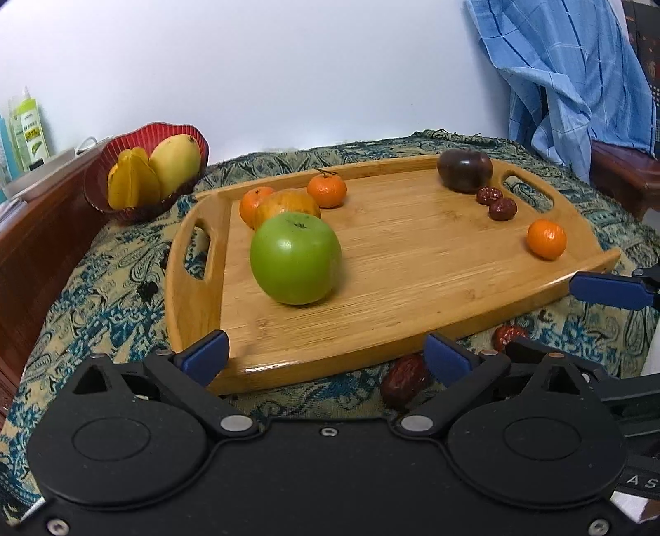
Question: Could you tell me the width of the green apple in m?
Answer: I'd say 0.057 meters.

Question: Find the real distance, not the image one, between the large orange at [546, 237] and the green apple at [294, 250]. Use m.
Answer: It's about 0.203 meters.

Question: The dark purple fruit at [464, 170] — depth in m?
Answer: It's about 0.303 meters away.

